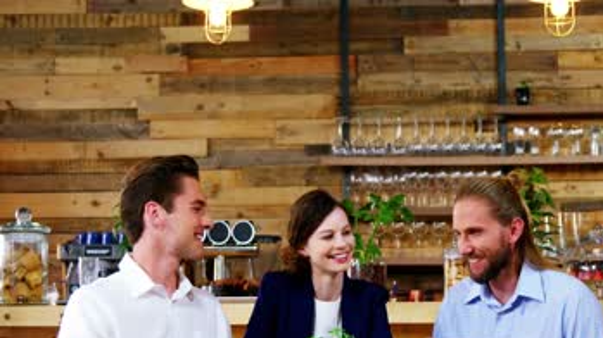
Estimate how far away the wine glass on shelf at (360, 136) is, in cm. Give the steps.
Opposite edges: (357, 117), (361, 154)
Actual size: about 20.6 cm
Size in pixels = sqrt((361 - 357)^2 + (154 - 117)^2) = 37 px
Focal length: about 1250 px
Distance = focal length * actual size / size in pixels = 1250 * 20.6 / 37 = 695.9 cm
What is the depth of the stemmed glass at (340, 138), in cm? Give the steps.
Opposite edges: (340, 117), (340, 154)
Actual size: about 20.2 cm
Size in pixels = 154 - 117 = 37 px
Distance = focal length * actual size / size in pixels = 1250 * 20.2 / 37 = 682.4 cm
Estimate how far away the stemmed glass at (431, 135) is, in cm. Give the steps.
Opposite edges: (432, 118), (431, 153)
Actual size: about 19.4 cm
Size in pixels = sqrt((432 - 431)^2 + (153 - 118)^2) = 35 px
Distance = focal length * actual size / size in pixels = 1250 * 19.4 / 35 = 692.9 cm
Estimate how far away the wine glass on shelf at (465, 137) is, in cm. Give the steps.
Opposite edges: (462, 117), (467, 152)
Actual size: about 19.0 cm
Size in pixels = sqrt((467 - 462)^2 + (152 - 117)^2) = 35 px
Distance = focal length * actual size / size in pixels = 1250 * 19.0 / 35 = 678.6 cm
